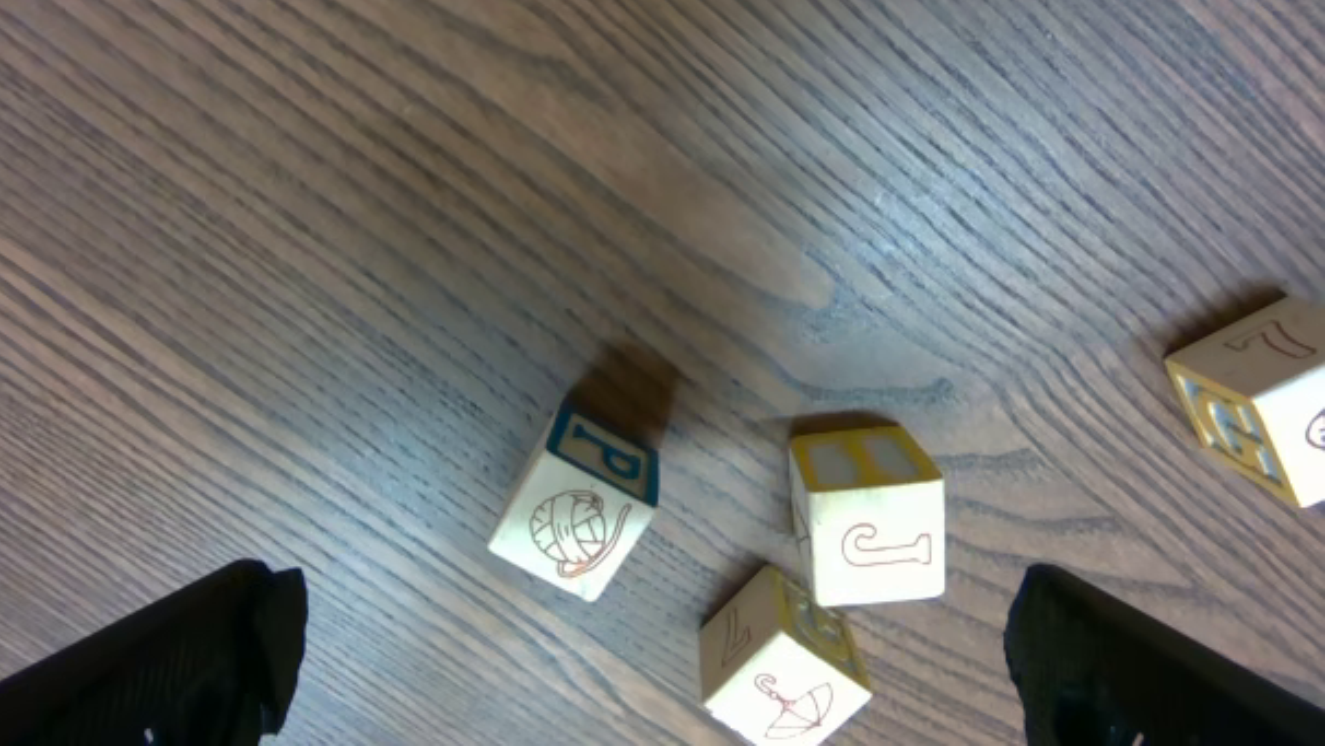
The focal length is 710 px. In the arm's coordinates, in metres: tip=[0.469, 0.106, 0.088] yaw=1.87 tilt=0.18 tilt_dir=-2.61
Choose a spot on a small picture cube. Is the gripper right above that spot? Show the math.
Small picture cube: pixel (584, 497)
Going straight down, the gripper lands at: (639, 383)
Offset right in the picture ≈ -0.012 m
Offset up in the picture ≈ -0.017 m
Picture right, in the arm's axes = (cos(yaw), sin(yaw)) = (cos(1.87), sin(1.87)) = (-0.295, 0.956)
Picture up, in the arm's axes = (-sin(yaw), cos(yaw)) = (-0.956, -0.295)
Move = offset right × picture right + offset up × picture up = -0.012 × (-0.295, 0.956) + (-0.017) × (-0.956, -0.295) = (0.020, -0.006) m
Target = tip + move = (0.469, 0.106) + (0.020, -0.006) = (0.489, 0.100) m
Length of the move = √(0.020² + (-0.006)²) = 0.021 m
Lined up (within 0.02 m)? 0.021 ≥ 0.02, so no
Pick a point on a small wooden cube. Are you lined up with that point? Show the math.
Small wooden cube: pixel (783, 672)
Going straight down, the gripper lands at: (639, 383)
Offset right in the picture ≈ 0.037 m
Offset up in the picture ≈ -0.065 m
Picture right, in the arm's axes = (cos(yaw), sin(yaw)) = (cos(1.87), sin(1.87)) = (-0.295, 0.956)
Picture up, in the arm's axes = (-sin(yaw), cos(yaw)) = (-0.956, -0.295)
Move = offset right × picture right + offset up × picture up = 0.037 × (-0.295, 0.956) + (-0.065) × (-0.956, -0.295) = (0.051, 0.055) m
Target = tip + move = (0.469, 0.106) + (0.051, 0.055) = (0.520, 0.161) m
Length of the move = √(0.051² + 0.055²) = 0.075 m
Lined up (within 0.02 m)? 0.075 ≥ 0.02, so no
